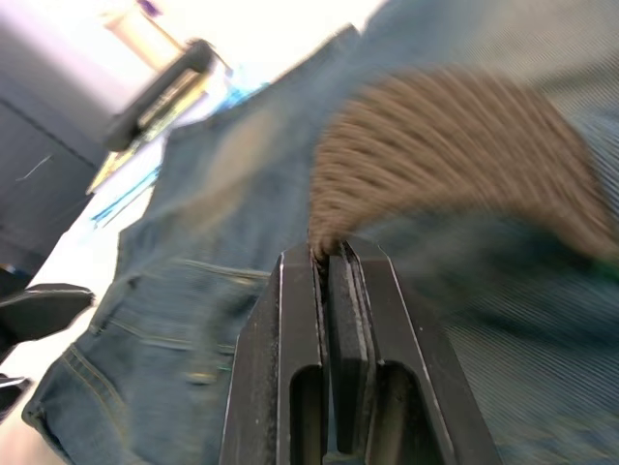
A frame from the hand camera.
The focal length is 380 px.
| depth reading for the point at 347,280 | 3 in |
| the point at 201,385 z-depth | 7 in |
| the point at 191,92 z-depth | 21 in |
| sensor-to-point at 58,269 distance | 22 in |
